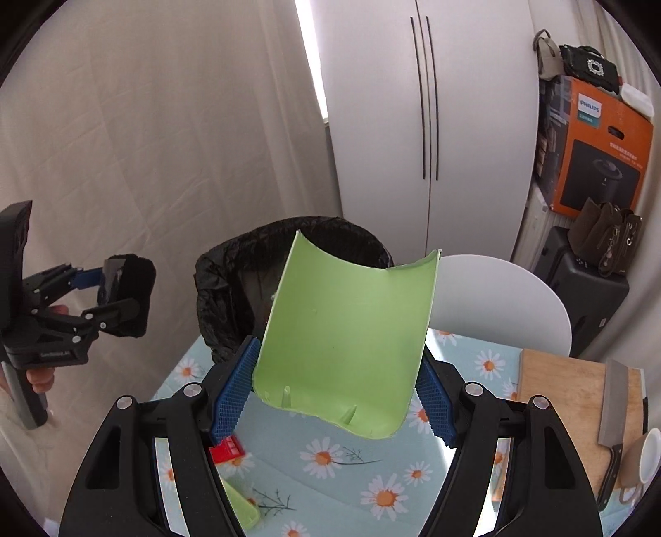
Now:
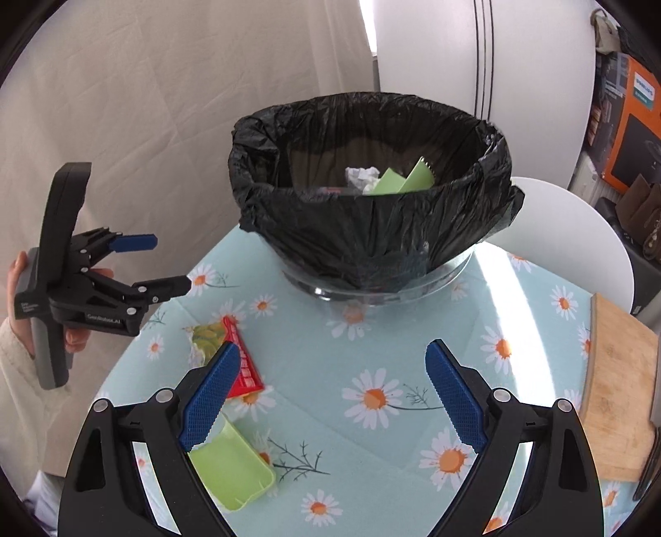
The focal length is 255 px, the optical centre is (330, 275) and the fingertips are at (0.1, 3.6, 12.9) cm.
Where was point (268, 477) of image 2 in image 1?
[255, 514]
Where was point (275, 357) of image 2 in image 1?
[252, 432]
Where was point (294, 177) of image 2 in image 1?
[248, 293]
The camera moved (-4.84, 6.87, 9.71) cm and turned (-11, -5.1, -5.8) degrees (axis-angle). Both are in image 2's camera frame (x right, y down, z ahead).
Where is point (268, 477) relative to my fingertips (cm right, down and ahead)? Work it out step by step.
In image 1: (255, 514)
Lens distortion: too large to triangulate
Depth ≈ 18.5 cm
Right of the camera ≈ -6.0 cm
Down from the camera ≈ 19.7 cm
Offset = (right, down, depth) - fingertips = (-6.0, 19.7, 18.5) - (0.1, 3.6, 12.9) = (-6.1, 16.1, 5.6) cm
If I closed now, would that point be between the fingertips? no
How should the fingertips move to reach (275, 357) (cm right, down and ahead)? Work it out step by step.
In image 1: (252, 432)
Lens distortion: too large to triangulate
Depth ≈ 27.1 cm
Right of the camera ≈ -6.1 cm
Down from the camera ≈ 9.3 cm
Offset = (right, down, depth) - fingertips = (-6.1, 9.3, 27.1) - (0.1, 3.6, 12.9) = (-6.2, 5.7, 14.2) cm
If I closed now, would that point be between the fingertips? no
